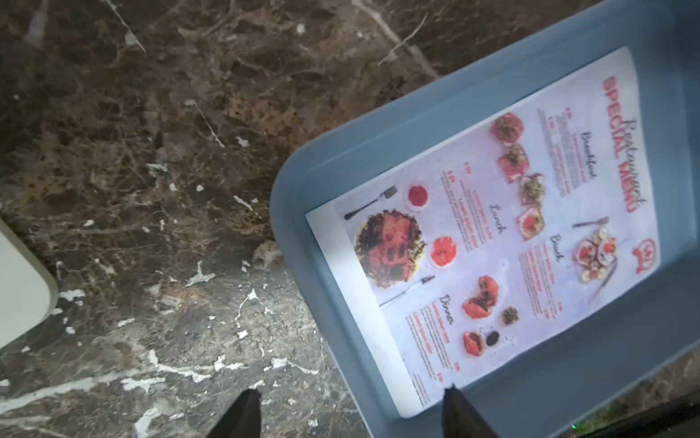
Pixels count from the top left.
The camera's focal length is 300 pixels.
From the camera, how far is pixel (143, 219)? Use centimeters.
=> approximately 14.3 cm
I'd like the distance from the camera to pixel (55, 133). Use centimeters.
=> approximately 13.2 cm
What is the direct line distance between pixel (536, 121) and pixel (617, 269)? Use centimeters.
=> approximately 11.3 cm
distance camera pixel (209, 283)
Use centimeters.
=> approximately 15.3 cm
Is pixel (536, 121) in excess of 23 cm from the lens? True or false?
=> false
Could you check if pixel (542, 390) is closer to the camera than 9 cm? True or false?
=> false
